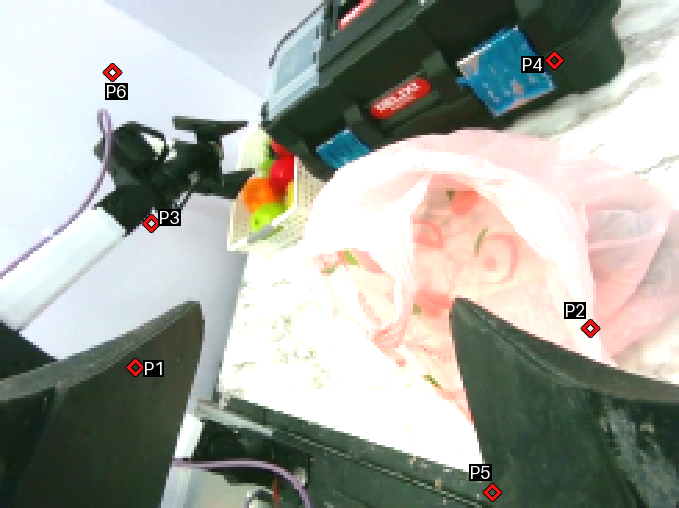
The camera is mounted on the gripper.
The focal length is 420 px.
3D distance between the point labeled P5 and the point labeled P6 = 38.3 in
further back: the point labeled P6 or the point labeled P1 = The point labeled P6
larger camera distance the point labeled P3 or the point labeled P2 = The point labeled P3
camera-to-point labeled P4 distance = 15.5 in
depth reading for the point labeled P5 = 4.4 in
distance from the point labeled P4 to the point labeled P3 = 29.7 in
